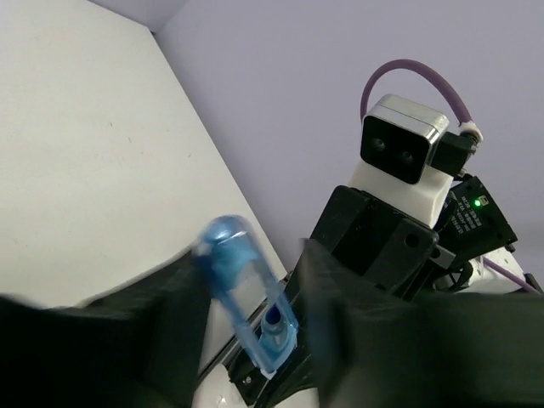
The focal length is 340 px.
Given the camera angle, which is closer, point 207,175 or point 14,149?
point 14,149

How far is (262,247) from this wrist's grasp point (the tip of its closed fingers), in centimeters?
61.8

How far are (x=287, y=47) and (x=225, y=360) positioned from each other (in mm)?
651

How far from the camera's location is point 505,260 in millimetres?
418

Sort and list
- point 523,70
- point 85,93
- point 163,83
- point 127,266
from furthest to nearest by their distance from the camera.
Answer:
point 163,83 → point 523,70 → point 85,93 → point 127,266

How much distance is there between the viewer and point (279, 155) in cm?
80.1

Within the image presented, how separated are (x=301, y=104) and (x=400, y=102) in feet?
1.948

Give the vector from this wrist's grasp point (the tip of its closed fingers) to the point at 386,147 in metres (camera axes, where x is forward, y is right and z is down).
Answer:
(0.050, 0.075, -0.052)

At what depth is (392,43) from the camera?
26.43 inches

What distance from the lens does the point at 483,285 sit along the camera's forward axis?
375 mm

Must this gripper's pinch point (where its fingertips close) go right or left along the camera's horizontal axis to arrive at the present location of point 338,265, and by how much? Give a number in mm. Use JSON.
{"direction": "right", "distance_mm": 27}

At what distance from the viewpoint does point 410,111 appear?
18.8 centimetres

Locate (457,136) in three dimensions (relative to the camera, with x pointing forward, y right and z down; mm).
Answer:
(186, 104, -40)

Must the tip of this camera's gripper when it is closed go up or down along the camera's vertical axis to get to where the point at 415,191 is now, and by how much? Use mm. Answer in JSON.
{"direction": "up", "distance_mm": 26}

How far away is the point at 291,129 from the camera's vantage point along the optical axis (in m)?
0.780

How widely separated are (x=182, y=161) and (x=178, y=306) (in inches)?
23.87

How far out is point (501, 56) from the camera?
60.4 centimetres

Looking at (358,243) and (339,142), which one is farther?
(339,142)

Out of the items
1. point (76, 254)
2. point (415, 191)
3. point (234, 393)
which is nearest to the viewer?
point (415, 191)

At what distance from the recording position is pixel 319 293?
0.091 metres

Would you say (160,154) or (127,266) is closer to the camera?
(127,266)

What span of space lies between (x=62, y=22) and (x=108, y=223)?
0.386m

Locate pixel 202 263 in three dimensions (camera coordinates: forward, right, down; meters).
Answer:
(0.117, -0.024, 0.019)

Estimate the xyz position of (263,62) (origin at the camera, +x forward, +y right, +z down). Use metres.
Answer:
(0.775, -0.019, -0.337)

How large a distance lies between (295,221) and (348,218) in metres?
0.619

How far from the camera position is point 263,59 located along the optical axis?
0.775 m

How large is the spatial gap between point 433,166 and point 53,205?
40.8 cm
